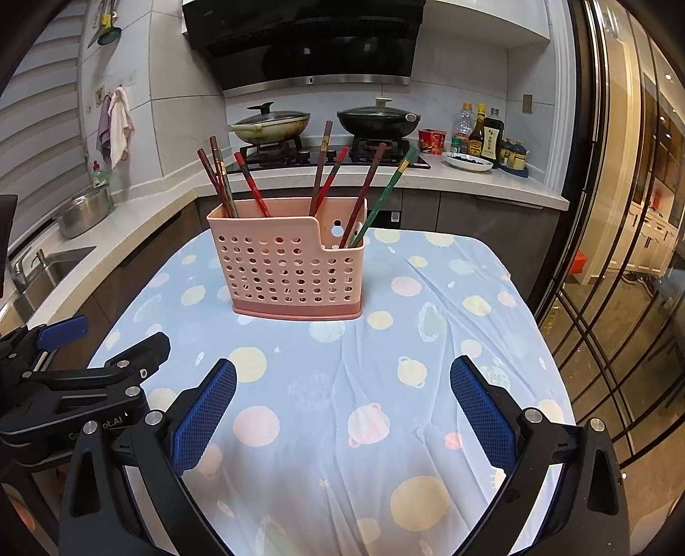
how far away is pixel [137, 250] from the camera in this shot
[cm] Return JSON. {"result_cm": 51.6}
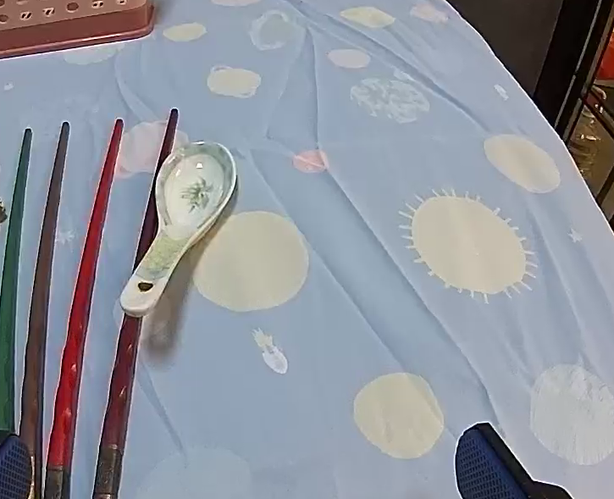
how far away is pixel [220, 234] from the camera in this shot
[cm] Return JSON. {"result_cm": 23.5}
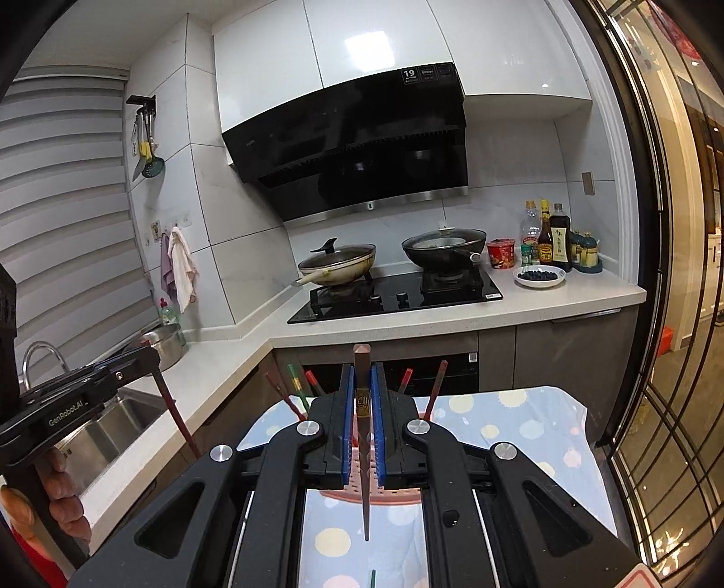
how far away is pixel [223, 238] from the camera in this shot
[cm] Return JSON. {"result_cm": 92.8}
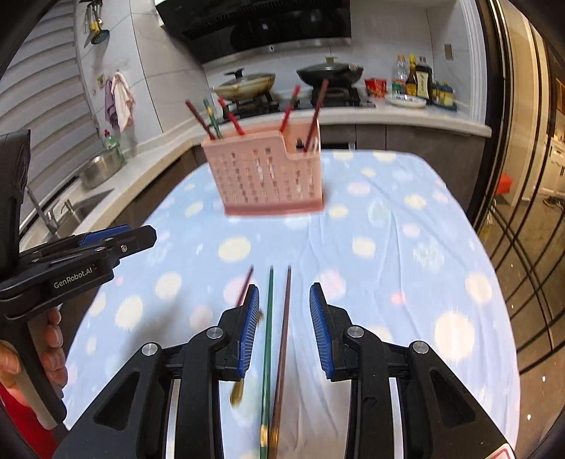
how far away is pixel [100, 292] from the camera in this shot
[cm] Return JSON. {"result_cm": 30.7}
